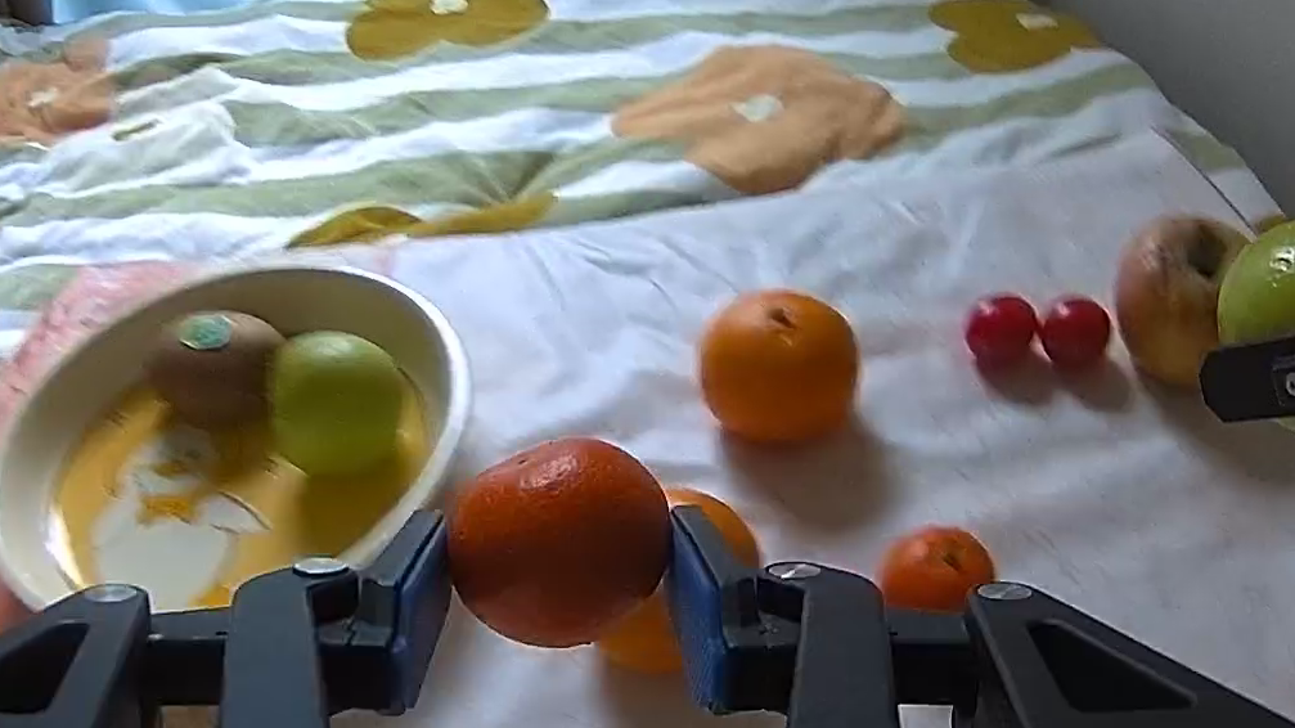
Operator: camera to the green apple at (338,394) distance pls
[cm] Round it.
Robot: 33 cm
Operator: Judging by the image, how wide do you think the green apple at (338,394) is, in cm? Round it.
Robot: 5 cm
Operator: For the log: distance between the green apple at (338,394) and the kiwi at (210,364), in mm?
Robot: 71 mm
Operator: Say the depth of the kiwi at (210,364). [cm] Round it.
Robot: 36 cm
